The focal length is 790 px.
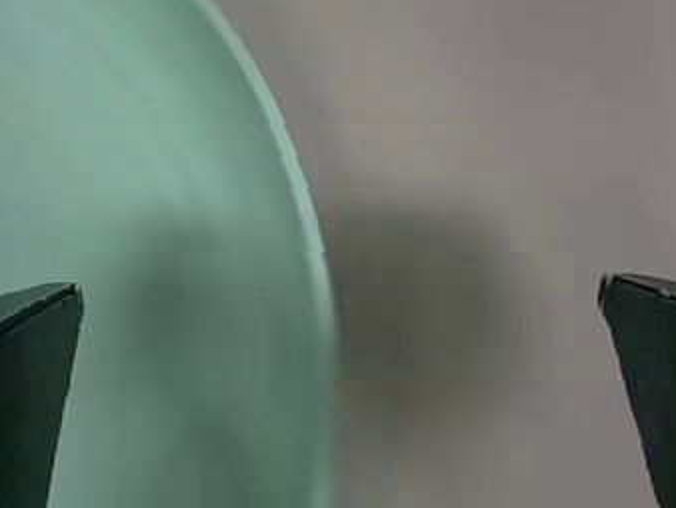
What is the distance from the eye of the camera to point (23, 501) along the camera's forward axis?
8.1 cm

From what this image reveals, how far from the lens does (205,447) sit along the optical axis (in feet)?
0.383

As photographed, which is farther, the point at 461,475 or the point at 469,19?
the point at 469,19

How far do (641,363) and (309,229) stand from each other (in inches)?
2.08

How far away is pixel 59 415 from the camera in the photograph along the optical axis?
0.313 ft

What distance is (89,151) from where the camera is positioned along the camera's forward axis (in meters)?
0.131

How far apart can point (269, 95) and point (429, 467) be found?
6.5cm

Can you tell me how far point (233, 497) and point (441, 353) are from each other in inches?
1.51

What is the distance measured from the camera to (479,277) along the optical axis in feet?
0.428

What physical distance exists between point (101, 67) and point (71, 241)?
0.031 metres

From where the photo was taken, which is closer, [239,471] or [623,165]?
[239,471]

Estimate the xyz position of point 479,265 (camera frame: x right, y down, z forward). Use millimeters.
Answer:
(22, 2, 131)

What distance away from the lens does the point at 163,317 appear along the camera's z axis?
12.4cm

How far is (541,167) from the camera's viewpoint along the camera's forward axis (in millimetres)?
137

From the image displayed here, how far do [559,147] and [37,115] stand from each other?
3.53 inches

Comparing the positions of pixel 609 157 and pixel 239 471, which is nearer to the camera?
pixel 239 471

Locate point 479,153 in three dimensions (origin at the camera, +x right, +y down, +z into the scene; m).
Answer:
(0.023, -0.017, 0.136)

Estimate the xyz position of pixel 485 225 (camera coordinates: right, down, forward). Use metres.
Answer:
(0.024, -0.005, 0.133)

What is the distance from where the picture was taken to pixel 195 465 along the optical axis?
11.6 centimetres

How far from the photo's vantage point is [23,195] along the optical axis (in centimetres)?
12.9

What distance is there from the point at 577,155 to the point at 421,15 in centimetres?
3.6
